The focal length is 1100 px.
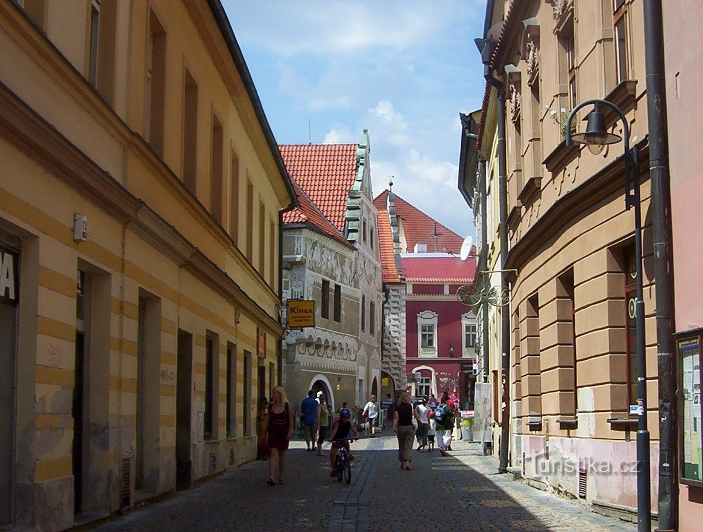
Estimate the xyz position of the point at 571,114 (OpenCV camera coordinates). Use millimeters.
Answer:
(2330, -1600, 11656)

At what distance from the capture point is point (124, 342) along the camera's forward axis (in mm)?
13508

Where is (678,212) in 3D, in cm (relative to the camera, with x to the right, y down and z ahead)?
(331, -54, 1116)

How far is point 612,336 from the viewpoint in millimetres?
13797

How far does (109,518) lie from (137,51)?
591cm

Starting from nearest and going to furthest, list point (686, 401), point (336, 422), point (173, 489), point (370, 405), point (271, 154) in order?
1. point (686, 401)
2. point (173, 489)
3. point (336, 422)
4. point (271, 154)
5. point (370, 405)

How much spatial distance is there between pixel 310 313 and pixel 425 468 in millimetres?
10829

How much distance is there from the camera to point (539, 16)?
18469 mm

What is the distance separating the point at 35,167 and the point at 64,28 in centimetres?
176

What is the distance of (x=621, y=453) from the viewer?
13.2m

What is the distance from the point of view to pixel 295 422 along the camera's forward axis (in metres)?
43.0

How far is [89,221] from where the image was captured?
12.0 meters

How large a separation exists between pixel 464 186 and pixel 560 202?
98.6 feet

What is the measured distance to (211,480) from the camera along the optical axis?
19.7m

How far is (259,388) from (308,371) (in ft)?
49.3

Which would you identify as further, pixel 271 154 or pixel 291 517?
pixel 271 154

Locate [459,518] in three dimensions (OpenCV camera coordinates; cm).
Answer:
(137, 318, 1388)

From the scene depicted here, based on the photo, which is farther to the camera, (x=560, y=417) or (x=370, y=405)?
(x=370, y=405)

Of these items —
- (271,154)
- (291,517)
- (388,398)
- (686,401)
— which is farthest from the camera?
(388,398)

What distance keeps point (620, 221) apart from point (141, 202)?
5.82m

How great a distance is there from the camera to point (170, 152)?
53.9ft

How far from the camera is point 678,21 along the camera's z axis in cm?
1116

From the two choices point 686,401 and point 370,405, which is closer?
point 686,401
